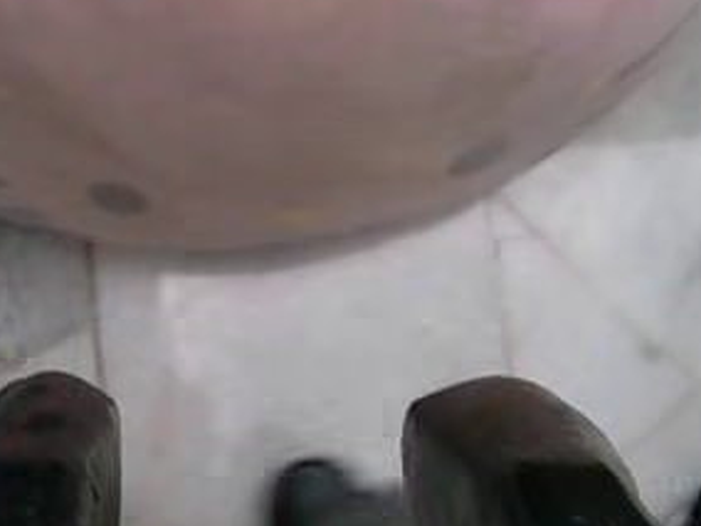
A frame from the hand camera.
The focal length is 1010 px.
[request] depth from camera for the spot at pixel x=376, y=30
[reply] 38.6 centimetres
[request] Which is at a greater distance from the camera, the spot at pixel x=381, y=102 or the spot at pixel x=72, y=312?
[reply] the spot at pixel x=72, y=312
[request] Let me know the depth of the spot at pixel x=551, y=307.
[reply] 67.4 centimetres
[request] How distant is the spot at pixel x=381, y=102 from the spot at pixel x=336, y=85?
[reply] 2.3 centimetres
[request] Check whether the distance from the camera to the spot at pixel x=336, y=85 is below 20 centimetres. Write 1 for yes and 0 for no.
[reply] 0
[request] If you measured straight from the spot at pixel x=178, y=324 to the spot at pixel x=72, y=312 with a ruler, what would you get?
[reply] 6.8 centimetres
